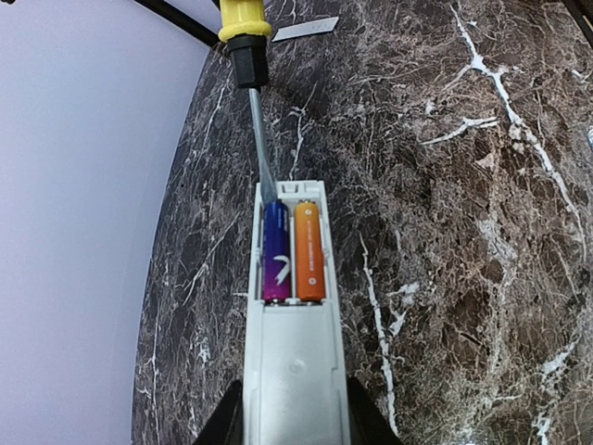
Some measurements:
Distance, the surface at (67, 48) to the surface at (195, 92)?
333 mm
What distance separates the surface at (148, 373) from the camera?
476 mm
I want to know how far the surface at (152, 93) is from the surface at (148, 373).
603 mm
